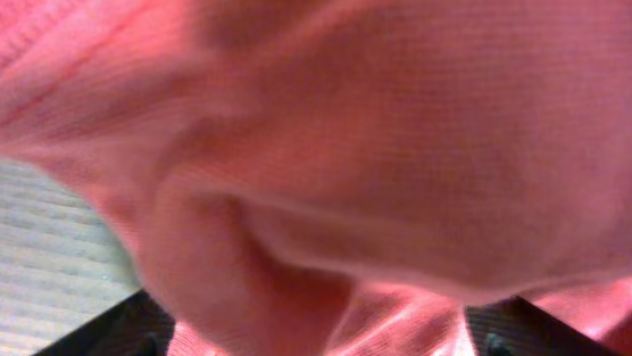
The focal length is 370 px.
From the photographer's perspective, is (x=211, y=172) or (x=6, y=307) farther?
(x=6, y=307)

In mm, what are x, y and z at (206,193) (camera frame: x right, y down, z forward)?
(-22, 3, 76)

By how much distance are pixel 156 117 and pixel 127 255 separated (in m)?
0.039

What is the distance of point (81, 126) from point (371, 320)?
0.085m

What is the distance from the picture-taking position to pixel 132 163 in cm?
7.7

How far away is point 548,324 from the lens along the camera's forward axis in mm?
67

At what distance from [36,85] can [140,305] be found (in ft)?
0.156

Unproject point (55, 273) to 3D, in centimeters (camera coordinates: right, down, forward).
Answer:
(-6.5, 2.4, 9.3)

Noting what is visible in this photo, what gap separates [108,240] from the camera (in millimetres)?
89

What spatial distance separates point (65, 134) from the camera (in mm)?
72

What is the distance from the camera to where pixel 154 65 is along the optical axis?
0.064 m

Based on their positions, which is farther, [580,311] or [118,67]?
[580,311]

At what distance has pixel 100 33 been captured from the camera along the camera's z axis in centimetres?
6.3

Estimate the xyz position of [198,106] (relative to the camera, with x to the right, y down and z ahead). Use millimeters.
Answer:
(-22, -13, 69)

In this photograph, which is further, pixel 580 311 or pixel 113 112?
pixel 580 311

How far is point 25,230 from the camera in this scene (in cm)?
8.7

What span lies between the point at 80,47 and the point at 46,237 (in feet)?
0.161

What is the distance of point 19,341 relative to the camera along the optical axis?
0.105 m

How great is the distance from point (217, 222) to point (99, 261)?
0.036m

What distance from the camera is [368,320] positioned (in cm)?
10.5
